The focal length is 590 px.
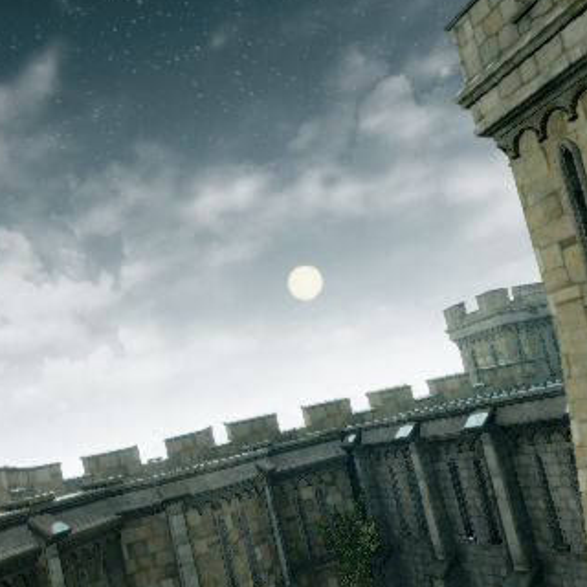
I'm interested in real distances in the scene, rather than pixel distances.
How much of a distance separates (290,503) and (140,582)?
701cm

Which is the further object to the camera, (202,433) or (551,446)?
(202,433)

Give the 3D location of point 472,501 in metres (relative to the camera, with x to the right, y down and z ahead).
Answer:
(5.42, 6.52, 17.95)

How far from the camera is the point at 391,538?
21.5 metres

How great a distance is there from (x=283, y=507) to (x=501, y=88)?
614 inches

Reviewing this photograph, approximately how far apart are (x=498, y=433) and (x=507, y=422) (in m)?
0.47

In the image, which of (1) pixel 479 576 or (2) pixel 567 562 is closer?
(2) pixel 567 562

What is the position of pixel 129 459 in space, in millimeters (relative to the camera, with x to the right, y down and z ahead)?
(-7508, 7600, 25073)

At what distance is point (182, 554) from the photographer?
16024 millimetres

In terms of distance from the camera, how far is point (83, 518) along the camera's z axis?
14671 mm

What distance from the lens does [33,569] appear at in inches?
490

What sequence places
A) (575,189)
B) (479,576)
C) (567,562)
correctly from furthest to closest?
(479,576) → (567,562) → (575,189)

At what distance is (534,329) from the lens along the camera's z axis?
36.6 m

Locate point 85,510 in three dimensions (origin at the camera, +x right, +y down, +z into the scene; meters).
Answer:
(-5.76, 6.01, 14.84)

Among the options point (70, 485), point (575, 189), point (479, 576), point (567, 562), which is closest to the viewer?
point (575, 189)

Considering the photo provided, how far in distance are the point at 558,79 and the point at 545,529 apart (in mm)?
11437

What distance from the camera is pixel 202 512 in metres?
17.0

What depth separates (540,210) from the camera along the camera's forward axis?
34.6 feet

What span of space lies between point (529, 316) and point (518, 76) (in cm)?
2815

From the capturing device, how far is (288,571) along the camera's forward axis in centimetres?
1905

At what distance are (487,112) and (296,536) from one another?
51.8ft

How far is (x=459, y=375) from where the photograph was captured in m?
31.3
